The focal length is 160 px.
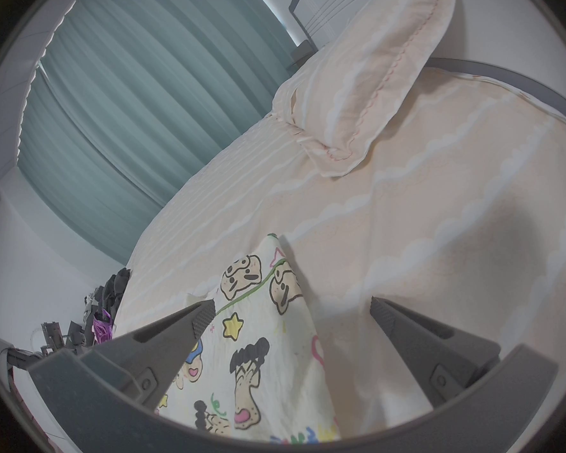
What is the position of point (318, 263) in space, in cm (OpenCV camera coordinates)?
(2.9, 2.9, 12.9)

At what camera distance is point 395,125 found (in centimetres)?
16.5

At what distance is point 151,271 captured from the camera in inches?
16.17

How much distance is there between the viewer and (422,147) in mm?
127

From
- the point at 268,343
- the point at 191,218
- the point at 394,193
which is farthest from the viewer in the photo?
the point at 191,218

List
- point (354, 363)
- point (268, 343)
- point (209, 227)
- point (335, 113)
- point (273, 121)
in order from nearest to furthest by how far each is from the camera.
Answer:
point (354, 363) < point (268, 343) < point (335, 113) < point (209, 227) < point (273, 121)

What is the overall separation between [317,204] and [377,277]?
0.095 metres

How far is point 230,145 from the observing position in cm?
87.4

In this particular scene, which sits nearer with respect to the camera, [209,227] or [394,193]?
[394,193]

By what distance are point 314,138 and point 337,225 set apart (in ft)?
0.576

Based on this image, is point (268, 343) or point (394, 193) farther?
point (394, 193)

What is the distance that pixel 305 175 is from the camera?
0.692 ft

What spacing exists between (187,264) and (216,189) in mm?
239

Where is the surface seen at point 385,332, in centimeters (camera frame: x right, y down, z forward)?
(5.4, 5.8, 7.0)

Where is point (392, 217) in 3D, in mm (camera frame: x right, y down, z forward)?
(87, -7, 115)

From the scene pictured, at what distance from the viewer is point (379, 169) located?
14.8cm

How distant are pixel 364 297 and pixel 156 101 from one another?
159.0cm

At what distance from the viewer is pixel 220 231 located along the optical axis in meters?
0.262

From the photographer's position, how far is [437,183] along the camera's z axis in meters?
0.102

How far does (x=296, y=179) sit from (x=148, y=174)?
64.23 inches

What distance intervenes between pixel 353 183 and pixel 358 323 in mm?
129

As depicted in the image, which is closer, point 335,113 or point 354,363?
point 354,363

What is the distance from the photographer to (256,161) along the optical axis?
0.362 metres
